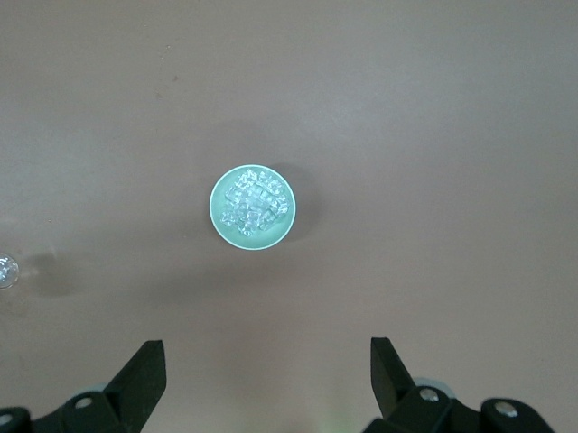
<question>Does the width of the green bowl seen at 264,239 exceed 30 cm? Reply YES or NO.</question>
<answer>NO</answer>
